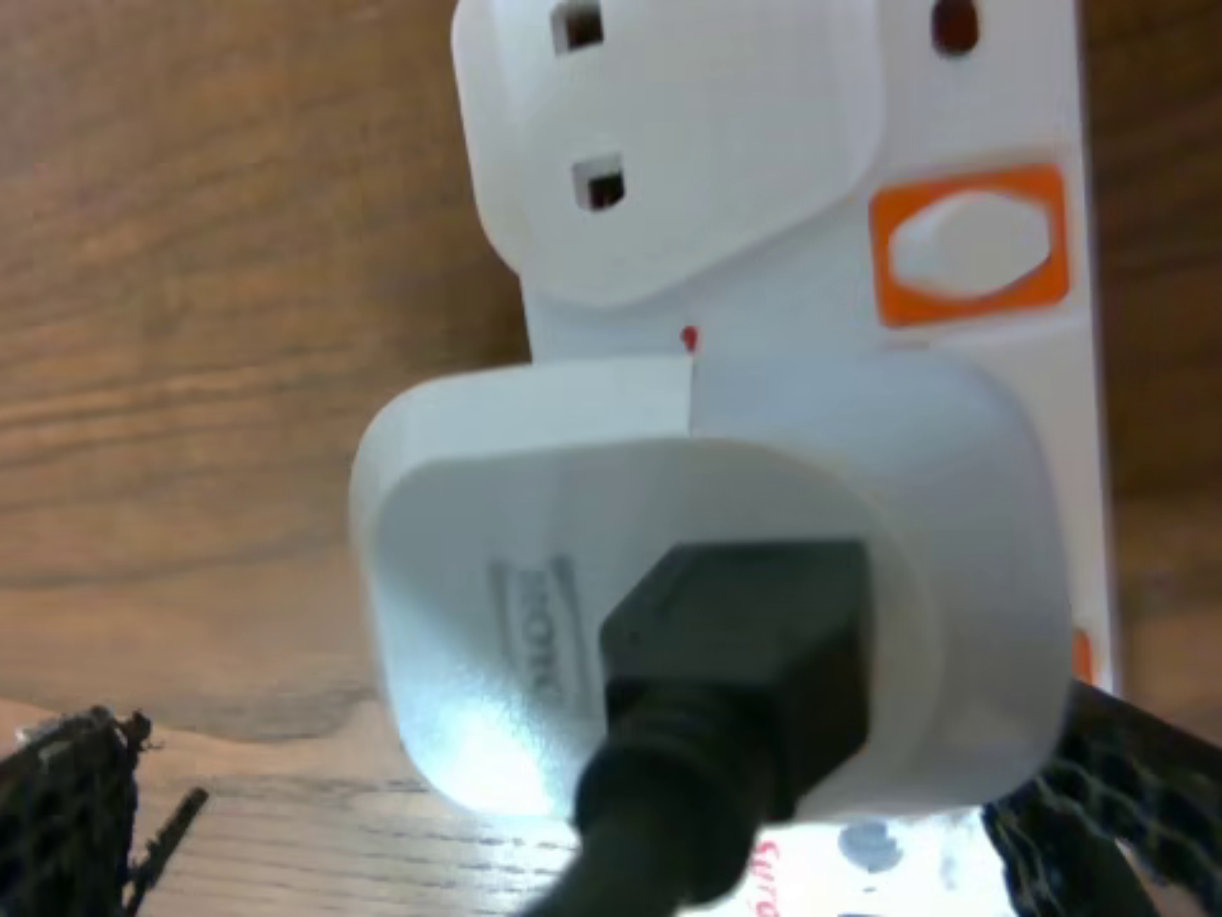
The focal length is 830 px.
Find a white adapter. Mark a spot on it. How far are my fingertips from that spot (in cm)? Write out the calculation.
Where the fingertips would meet: at (512, 758), depth ≈ 9.5 cm
White adapter: at (780, 177), depth ≈ 9.1 cm
Ahead = object depth − fingertip depth = 9.1 − 9.5 = -0.4 cm
Right of the fingertips ≈ 3.0 cm
Down from the fingertips ≈ -6.5 cm
Straight-line distance = √(ahead² + right² + down²) = √((-0.4)² + 3.0² + (-6.5)²) = 7.2 cm
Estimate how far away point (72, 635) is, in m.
0.183
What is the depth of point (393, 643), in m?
0.087
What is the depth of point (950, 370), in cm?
7.1
